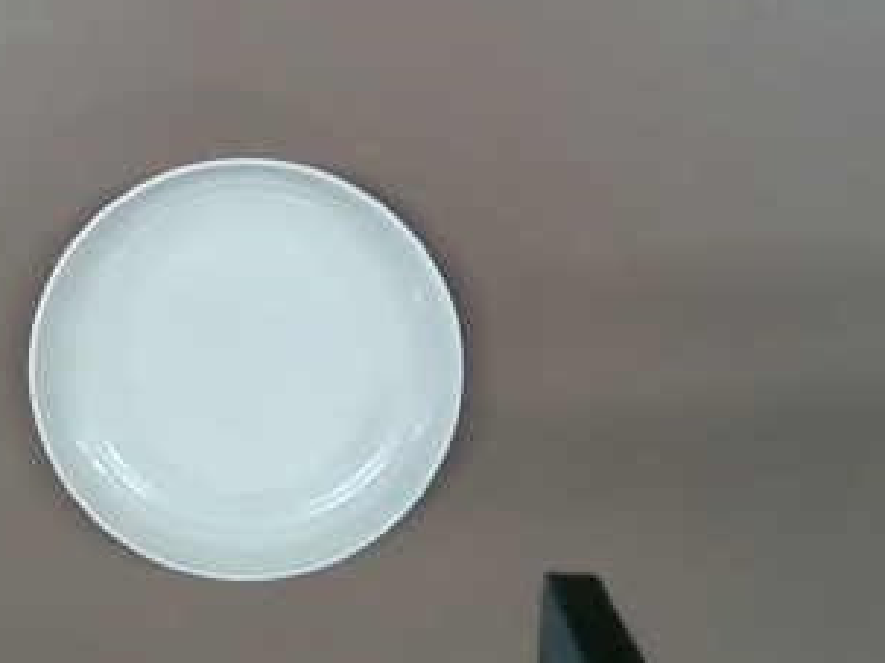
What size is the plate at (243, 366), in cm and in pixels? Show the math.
Real size ≈ 19.9 cm
Edges: (30, 369), (462, 369)
Apparent size = 462 - 30 = 432 px
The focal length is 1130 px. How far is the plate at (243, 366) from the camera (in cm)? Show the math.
Distance from the camera = focal length × real size / apparent size = 1130 × 19.9 / 432 = 52.1 cm
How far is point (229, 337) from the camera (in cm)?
53.4
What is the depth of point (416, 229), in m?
0.533
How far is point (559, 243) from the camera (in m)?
0.533
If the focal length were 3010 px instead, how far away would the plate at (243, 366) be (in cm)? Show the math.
Distance from the camera = focal length × real size / apparent size = 3010 × 19.9 / 432 = 138.7 cm
